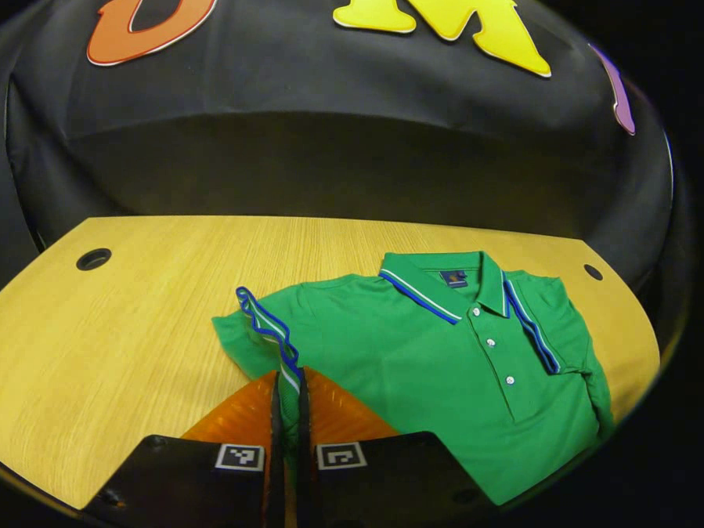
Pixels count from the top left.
Q1. How far away from the viewer does the surface at column 437, row 392 sit? A rough figure will do.
A1. 143 millimeters

Q2. I need to know: is the surface at column 334, row 133 over 500 millimeters from the camera?
A2. No

Q3. What's the camera depth reading for the surface at column 399, row 389? A rough figure will do.
A3. 143 millimeters

Q4. How far is it from the surface at column 122, row 387 over to the surface at column 399, row 389? A rough figure will do.
A4. 187 millimeters

